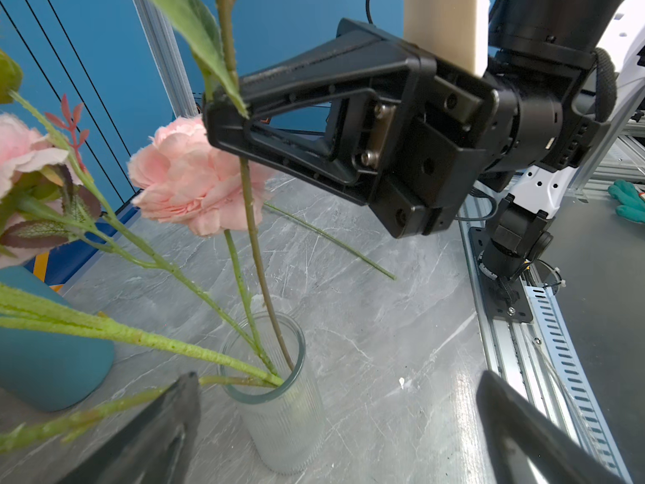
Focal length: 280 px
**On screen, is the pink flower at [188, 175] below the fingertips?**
no

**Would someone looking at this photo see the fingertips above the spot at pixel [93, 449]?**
yes

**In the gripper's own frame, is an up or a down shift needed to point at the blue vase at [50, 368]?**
down

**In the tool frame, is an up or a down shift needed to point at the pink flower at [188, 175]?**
up

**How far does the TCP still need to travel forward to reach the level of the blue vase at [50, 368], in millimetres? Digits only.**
167

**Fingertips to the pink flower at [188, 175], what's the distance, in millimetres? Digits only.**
125

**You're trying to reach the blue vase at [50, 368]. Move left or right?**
left

